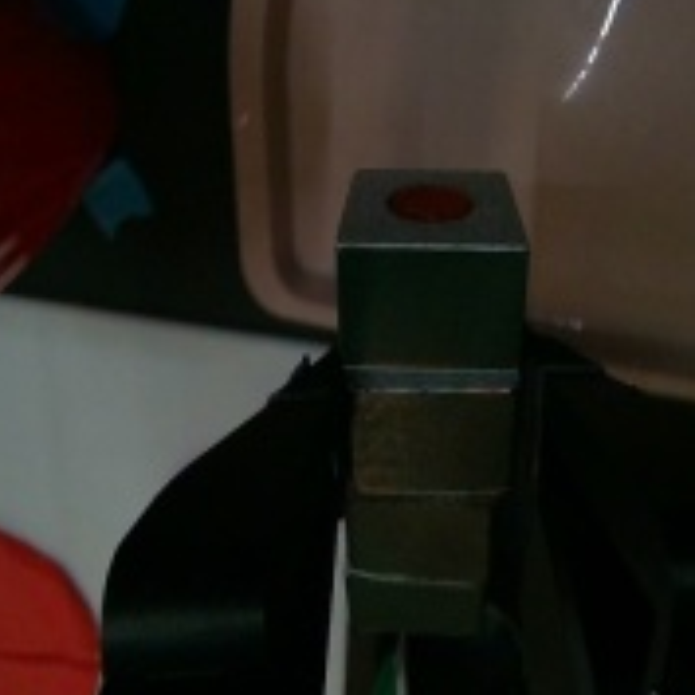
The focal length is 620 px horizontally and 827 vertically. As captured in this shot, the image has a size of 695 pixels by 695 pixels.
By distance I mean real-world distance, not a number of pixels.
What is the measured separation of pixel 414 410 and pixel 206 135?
12.0 cm

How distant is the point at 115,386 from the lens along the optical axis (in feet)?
0.803

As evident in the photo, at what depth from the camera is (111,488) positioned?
0.868ft

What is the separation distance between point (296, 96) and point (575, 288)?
99mm

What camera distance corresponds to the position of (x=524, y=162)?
181mm

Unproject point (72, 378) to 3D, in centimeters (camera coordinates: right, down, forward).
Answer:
(-10.6, 0.9, 24.8)

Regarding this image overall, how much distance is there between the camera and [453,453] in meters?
0.115

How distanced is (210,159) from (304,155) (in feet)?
0.106

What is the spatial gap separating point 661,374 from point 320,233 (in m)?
0.116

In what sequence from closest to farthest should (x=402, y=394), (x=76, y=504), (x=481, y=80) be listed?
(x=402, y=394)
(x=481, y=80)
(x=76, y=504)

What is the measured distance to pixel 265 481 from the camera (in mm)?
89

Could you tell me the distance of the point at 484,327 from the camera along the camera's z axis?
10.8cm

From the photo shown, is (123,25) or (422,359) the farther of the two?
(123,25)

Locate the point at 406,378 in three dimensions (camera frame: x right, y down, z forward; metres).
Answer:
(0.011, 0.004, 0.112)

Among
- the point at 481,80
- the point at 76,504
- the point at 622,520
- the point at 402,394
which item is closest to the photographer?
the point at 622,520

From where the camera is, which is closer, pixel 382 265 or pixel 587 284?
pixel 382 265

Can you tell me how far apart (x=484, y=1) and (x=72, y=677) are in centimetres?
29.5

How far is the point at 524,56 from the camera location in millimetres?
170

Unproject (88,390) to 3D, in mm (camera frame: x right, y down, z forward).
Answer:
(-100, 12, 249)

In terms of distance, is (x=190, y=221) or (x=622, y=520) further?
(x=190, y=221)

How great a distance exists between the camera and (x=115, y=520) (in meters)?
0.271

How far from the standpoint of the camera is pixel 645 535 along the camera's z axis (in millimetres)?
75

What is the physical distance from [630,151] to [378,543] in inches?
4.60
